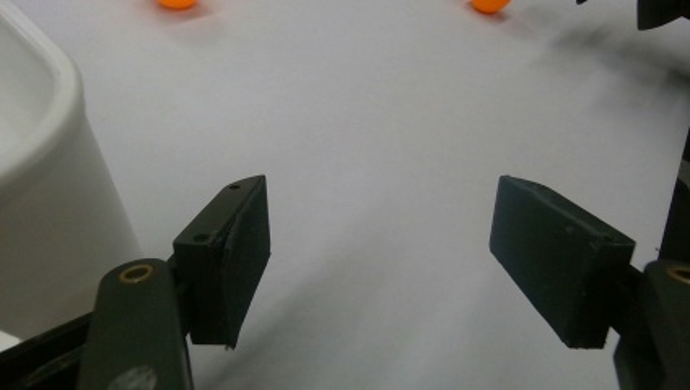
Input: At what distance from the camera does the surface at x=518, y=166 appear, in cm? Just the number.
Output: 20.7
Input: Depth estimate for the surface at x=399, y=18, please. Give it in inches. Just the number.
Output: 11.5
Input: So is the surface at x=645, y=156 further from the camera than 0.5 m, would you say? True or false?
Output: False.
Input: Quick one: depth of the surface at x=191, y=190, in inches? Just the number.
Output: 6.2
